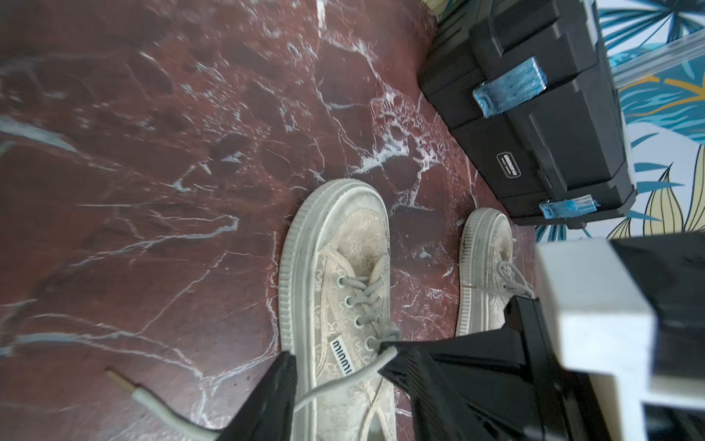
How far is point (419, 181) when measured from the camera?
0.35 meters

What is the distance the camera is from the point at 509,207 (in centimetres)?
50.7

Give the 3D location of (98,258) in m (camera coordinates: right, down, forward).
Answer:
(-0.151, 0.022, 0.147)

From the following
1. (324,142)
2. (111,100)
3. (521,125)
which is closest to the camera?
(111,100)

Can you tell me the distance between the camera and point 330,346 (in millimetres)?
176

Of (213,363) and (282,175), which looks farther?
(282,175)

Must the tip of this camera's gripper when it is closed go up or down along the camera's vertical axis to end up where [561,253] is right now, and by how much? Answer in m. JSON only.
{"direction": "up", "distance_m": 0.040}

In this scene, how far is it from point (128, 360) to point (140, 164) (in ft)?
0.38

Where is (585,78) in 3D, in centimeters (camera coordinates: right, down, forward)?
(27.4, -15.6, 28.9)

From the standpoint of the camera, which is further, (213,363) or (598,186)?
(598,186)

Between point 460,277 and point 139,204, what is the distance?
1.281 feet

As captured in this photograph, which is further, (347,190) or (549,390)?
(347,190)

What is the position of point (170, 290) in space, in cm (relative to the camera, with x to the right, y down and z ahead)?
(-12.2, 4.4, 16.6)

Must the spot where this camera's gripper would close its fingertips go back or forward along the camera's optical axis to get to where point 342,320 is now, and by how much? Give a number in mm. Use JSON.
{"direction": "forward", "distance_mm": 89}

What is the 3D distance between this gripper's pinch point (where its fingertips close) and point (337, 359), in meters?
0.09

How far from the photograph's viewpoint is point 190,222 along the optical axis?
0.18 metres

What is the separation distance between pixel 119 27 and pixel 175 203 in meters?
0.12

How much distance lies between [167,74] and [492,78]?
0.35 m

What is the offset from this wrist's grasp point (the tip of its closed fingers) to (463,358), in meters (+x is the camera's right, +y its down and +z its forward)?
(0.062, 0.021, 0.041)

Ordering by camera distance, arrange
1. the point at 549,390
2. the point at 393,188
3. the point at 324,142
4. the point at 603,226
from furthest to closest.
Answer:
the point at 603,226 > the point at 393,188 > the point at 324,142 > the point at 549,390

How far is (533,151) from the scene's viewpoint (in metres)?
0.37

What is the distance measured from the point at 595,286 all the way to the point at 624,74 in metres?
0.83

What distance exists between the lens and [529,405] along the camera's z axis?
111mm

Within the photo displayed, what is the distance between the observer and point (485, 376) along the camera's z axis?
0.410 ft

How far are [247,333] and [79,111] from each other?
0.565 feet

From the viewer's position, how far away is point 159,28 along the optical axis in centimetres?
18.0

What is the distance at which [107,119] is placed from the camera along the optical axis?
0.515 ft
